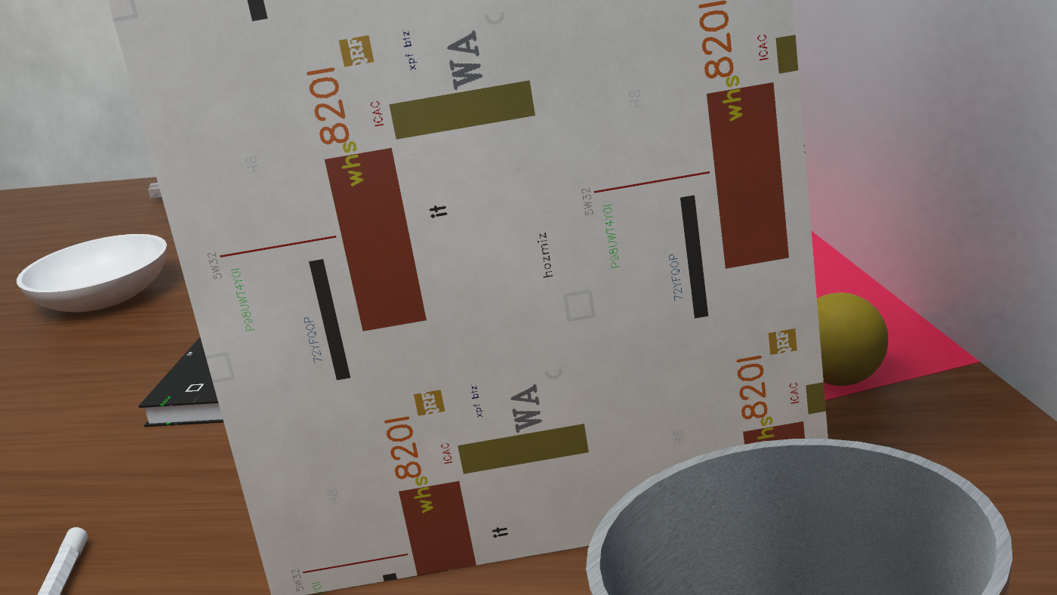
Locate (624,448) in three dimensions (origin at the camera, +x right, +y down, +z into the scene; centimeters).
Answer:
(3.4, 5.4, 49.0)

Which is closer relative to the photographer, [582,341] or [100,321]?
[582,341]

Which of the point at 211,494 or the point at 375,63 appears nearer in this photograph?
the point at 375,63

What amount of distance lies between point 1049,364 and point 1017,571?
0.108 metres

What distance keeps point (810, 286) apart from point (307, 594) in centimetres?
21.5

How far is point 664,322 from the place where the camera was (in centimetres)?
47.3

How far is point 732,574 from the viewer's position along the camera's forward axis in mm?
339

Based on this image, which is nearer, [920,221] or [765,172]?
[765,172]

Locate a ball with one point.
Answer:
[850,338]

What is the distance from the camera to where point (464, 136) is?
0.443 metres

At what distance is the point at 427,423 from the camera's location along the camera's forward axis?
481 millimetres

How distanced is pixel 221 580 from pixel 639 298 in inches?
7.77

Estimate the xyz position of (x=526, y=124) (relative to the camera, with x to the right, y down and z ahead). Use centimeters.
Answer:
(-0.1, -5.6, 44.3)

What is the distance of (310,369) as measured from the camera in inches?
18.50

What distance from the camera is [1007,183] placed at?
53.1 cm

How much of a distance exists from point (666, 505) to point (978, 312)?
0.302m

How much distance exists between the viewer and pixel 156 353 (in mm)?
742

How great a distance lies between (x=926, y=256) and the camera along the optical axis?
619mm
